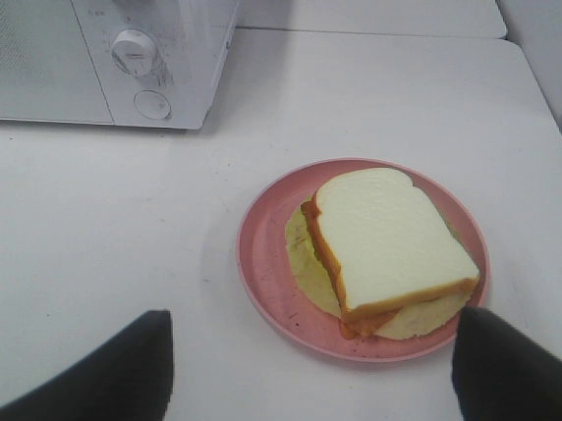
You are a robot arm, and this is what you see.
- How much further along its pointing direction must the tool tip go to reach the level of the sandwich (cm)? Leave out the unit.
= 23.0
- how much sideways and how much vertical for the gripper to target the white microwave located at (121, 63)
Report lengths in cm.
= left: 16.8, then up: 4.1
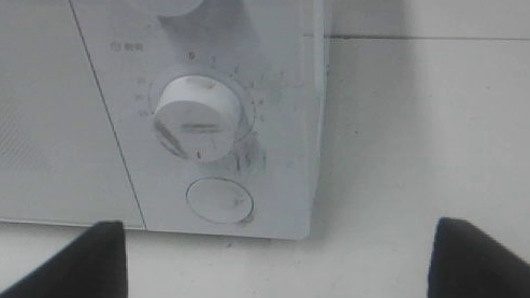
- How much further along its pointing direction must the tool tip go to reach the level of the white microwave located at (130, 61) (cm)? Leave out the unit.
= 12.8
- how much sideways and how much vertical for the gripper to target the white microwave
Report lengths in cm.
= left: 6.2, then up: 1.1
